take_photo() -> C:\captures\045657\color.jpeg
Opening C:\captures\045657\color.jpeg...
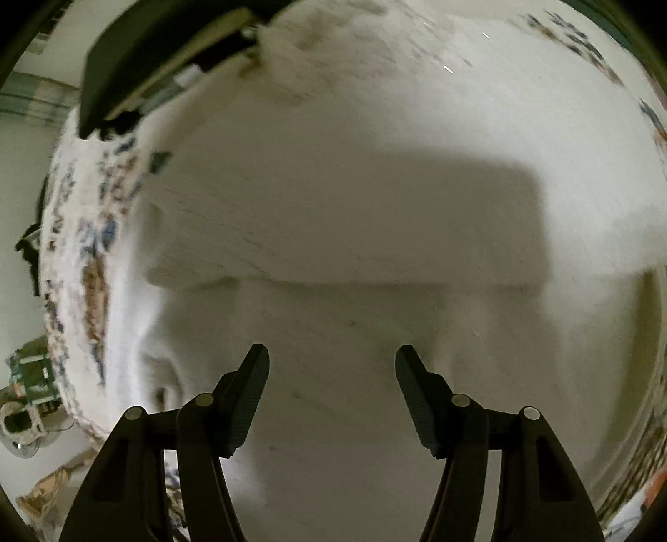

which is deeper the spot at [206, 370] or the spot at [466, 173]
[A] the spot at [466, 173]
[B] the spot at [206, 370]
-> [B]
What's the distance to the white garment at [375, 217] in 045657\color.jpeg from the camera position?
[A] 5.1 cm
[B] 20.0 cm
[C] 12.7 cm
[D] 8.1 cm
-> [C]
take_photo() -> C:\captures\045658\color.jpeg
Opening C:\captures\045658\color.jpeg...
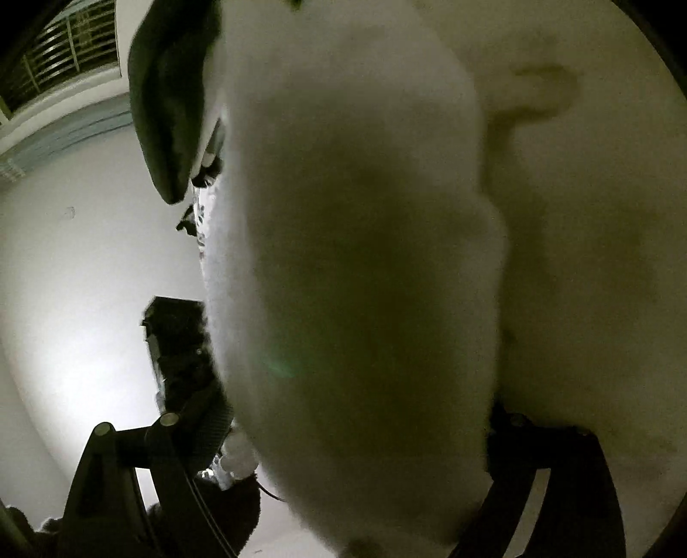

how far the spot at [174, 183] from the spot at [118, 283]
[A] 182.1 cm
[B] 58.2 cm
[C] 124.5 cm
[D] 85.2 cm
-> [A]
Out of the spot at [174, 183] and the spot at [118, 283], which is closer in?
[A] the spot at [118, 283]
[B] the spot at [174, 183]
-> [B]
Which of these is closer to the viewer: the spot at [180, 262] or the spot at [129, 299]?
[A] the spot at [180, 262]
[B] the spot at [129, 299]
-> [B]
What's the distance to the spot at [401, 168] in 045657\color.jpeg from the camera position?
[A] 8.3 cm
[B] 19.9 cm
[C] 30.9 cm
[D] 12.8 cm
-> [D]
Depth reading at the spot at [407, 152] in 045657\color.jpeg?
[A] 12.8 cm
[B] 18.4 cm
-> [A]
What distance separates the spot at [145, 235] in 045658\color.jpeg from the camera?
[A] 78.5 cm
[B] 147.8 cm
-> [B]
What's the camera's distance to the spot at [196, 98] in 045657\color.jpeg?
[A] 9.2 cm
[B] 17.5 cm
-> [B]
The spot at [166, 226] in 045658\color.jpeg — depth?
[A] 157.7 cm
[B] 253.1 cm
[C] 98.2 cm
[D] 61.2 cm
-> [A]
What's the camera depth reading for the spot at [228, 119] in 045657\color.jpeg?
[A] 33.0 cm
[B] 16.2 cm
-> [B]
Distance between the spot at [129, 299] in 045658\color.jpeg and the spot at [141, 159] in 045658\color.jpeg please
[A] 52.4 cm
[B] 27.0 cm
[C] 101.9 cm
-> [C]
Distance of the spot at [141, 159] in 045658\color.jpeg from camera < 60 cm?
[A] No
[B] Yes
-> [A]
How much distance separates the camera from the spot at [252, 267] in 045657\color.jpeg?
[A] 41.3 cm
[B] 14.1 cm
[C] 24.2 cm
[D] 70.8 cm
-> [B]
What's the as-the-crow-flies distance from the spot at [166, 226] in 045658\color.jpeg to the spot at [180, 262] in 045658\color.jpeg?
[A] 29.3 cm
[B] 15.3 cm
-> [A]
